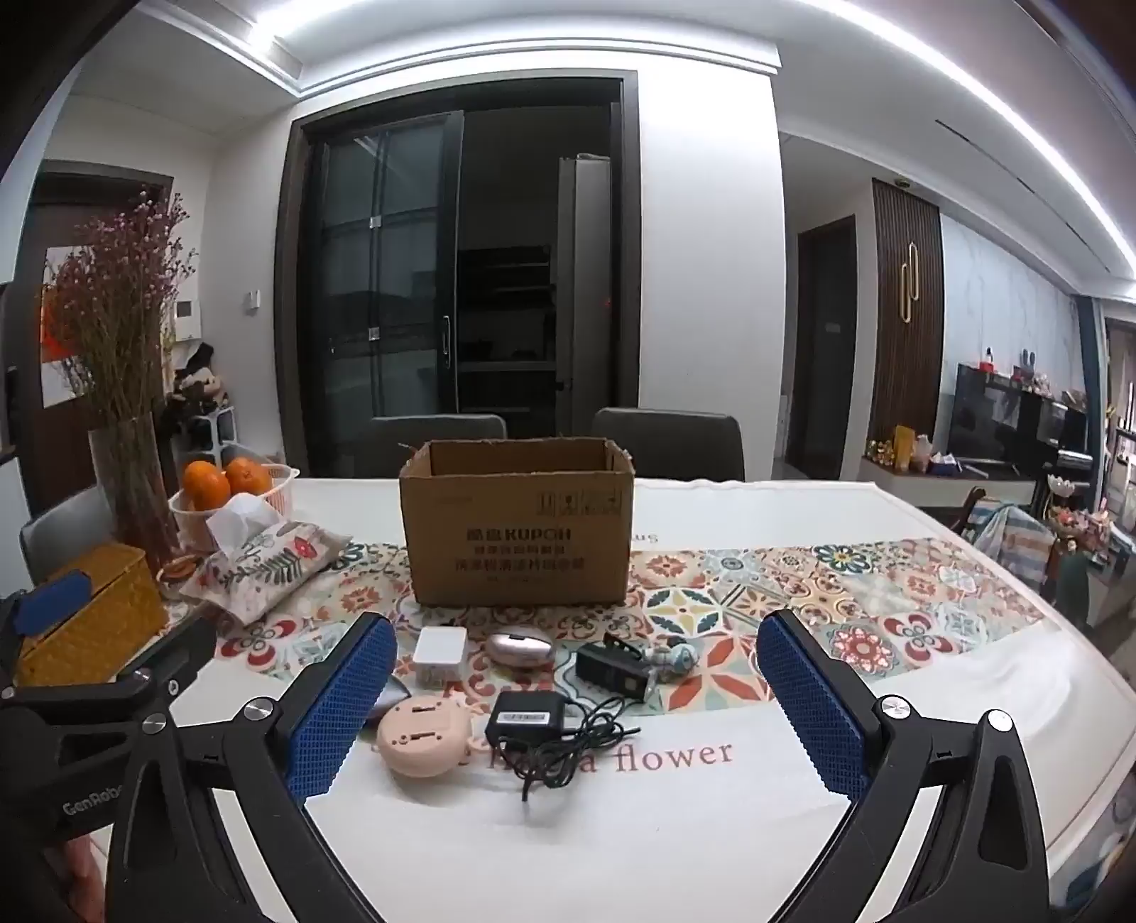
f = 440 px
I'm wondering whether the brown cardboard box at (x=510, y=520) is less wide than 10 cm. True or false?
False
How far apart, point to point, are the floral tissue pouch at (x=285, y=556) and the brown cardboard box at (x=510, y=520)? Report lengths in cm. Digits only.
29.4
